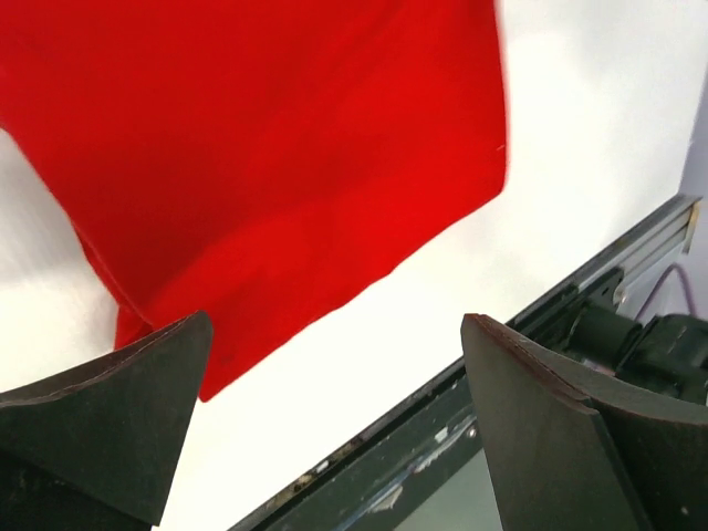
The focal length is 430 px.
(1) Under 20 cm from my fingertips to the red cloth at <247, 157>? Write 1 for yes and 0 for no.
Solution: 1
